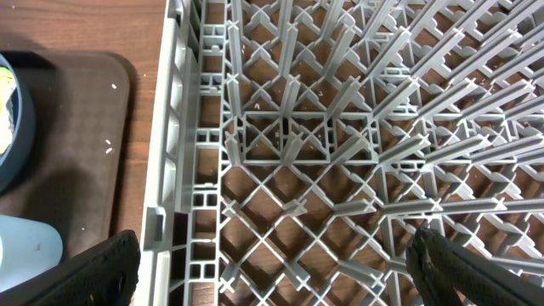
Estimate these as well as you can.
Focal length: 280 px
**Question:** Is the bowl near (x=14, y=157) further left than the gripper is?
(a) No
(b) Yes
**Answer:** b

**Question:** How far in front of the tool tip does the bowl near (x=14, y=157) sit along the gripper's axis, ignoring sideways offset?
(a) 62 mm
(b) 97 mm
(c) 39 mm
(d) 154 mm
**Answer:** d

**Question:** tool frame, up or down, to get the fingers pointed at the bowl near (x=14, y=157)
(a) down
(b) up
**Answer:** a

